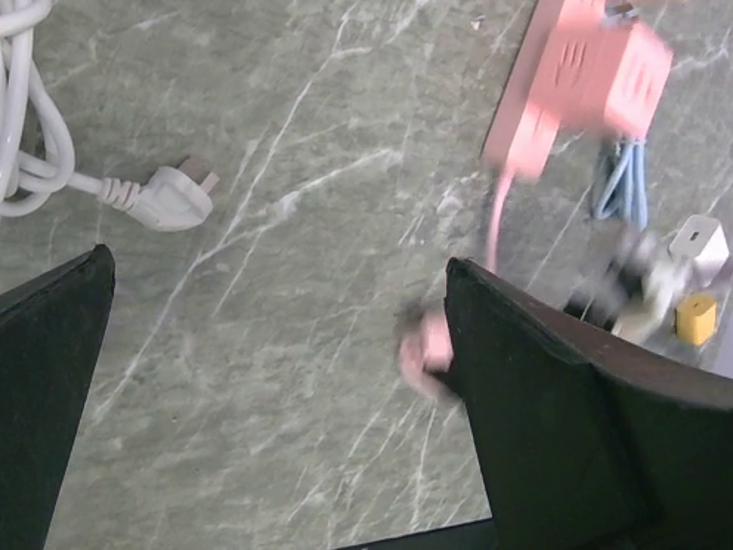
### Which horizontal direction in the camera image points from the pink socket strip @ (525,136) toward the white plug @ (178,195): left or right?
left

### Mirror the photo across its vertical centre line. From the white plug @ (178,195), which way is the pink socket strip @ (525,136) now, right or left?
left

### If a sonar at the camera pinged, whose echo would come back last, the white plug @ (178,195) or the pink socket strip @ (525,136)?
the pink socket strip

